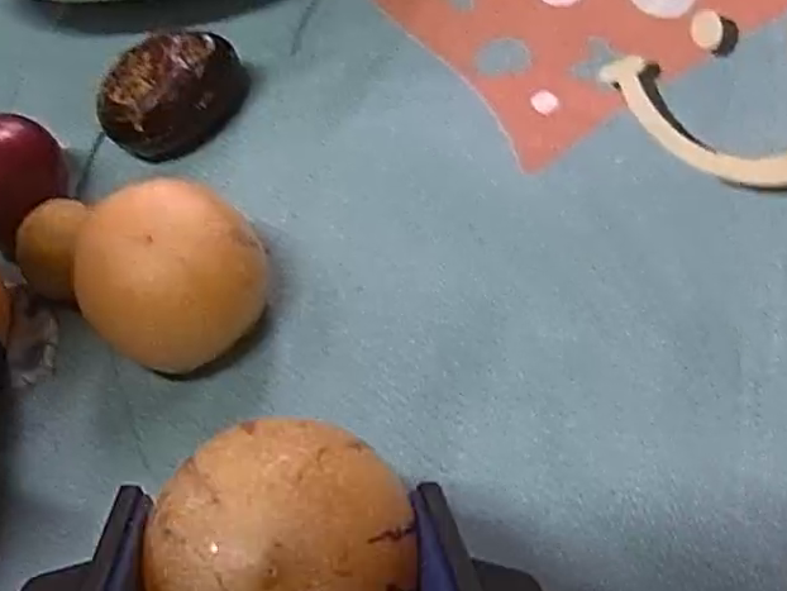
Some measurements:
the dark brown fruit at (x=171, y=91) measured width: 0.042 m.
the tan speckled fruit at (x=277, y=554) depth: 0.096 m.
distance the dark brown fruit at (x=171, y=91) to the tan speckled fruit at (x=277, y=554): 0.144 m.
